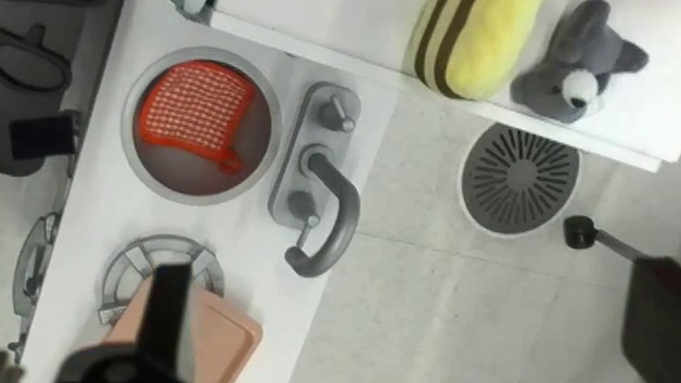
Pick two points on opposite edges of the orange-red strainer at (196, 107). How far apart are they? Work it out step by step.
Physical size ≈ 10.2 cm
Edges: (149, 90), (239, 123)
Size in the image = √((239 - 149)² + (123 - 90)²) = 96 px
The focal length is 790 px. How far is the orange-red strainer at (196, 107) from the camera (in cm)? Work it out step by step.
Distance = focal length × physical size / size in the image = 790 × 10.2 / 96 = 83.9 cm
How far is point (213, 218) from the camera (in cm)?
83.9
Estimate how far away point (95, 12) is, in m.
0.818
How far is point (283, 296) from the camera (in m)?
0.891
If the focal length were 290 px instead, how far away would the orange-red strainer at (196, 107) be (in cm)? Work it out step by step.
Distance = focal length × physical size / size in the image = 290 × 10.2 / 96 = 30.8 cm
